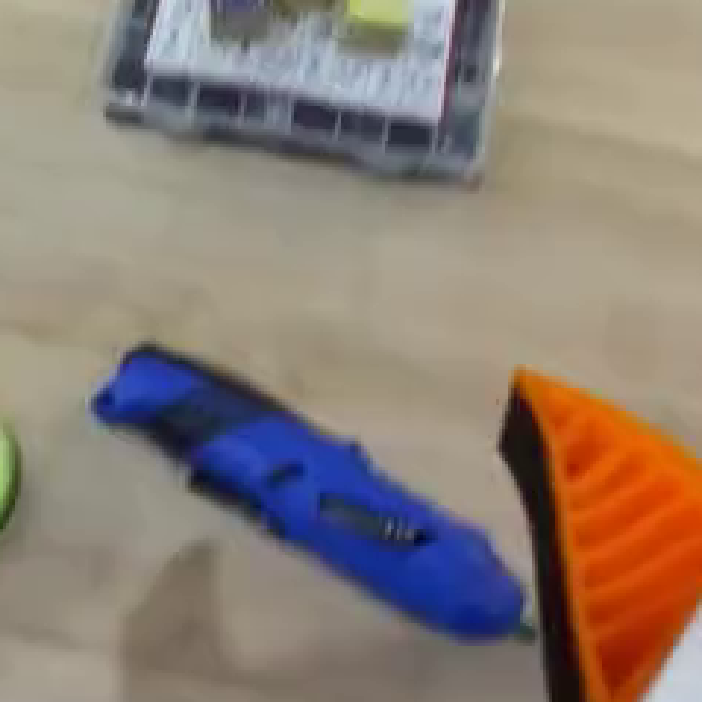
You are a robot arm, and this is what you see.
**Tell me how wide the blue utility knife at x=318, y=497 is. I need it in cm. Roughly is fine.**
About 5 cm.

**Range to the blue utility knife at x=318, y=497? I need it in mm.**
About 450 mm.

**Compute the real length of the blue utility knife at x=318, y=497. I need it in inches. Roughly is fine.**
About 8 in.

